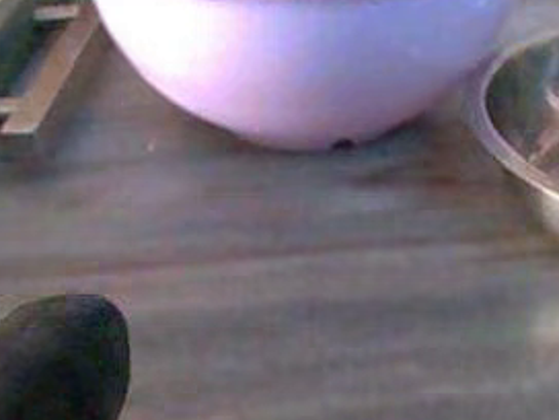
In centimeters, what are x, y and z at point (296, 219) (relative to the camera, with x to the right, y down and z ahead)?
(0.5, 0.3, 23.9)

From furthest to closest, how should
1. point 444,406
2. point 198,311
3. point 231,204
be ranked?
point 231,204, point 198,311, point 444,406

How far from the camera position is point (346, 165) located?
0.263m

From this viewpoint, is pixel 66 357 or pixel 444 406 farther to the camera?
pixel 444 406

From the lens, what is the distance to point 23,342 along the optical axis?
0.083 m

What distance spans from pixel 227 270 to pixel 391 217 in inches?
1.98

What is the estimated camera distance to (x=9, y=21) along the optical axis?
1.099ft

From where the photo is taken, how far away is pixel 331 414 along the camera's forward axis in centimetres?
17.4

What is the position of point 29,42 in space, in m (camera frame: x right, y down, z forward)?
(-0.098, -0.065, 0.346)

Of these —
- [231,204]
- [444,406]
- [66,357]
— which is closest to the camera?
[66,357]

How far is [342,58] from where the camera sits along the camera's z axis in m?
0.221

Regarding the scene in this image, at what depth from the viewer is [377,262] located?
0.220m

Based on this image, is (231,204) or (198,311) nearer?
(198,311)

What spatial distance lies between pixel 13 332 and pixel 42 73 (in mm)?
230

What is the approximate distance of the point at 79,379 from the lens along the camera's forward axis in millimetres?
87

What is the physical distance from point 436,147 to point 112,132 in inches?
4.28

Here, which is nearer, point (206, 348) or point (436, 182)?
point (206, 348)

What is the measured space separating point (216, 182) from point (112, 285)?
5.5cm

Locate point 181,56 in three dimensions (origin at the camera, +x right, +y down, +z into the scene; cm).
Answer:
(-2.6, -4.1, 23.7)

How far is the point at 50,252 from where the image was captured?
0.234 metres

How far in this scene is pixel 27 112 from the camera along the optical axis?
0.904ft

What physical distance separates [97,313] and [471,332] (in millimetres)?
119

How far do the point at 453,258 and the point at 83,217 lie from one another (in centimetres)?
10.7
